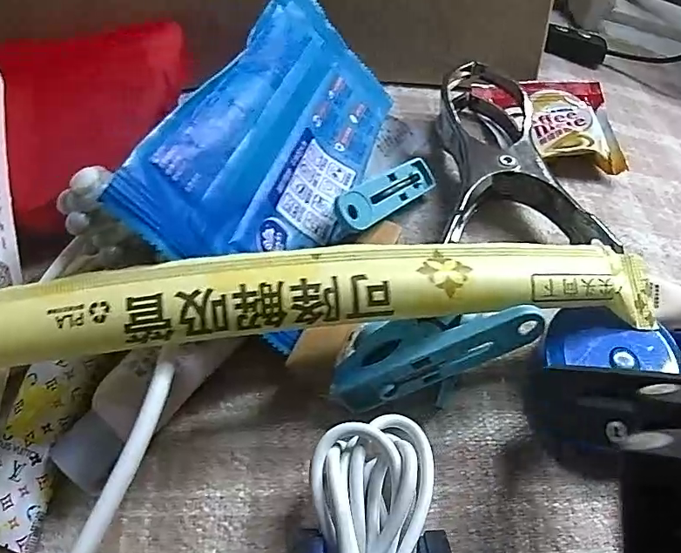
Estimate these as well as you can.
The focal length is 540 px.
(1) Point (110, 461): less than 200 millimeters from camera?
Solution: Yes.
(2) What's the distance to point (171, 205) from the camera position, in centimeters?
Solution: 12.1
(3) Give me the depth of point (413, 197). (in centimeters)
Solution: 17.5
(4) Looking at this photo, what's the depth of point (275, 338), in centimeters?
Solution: 13.8
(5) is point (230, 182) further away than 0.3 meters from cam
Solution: No.
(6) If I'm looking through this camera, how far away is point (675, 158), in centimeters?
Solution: 22.4
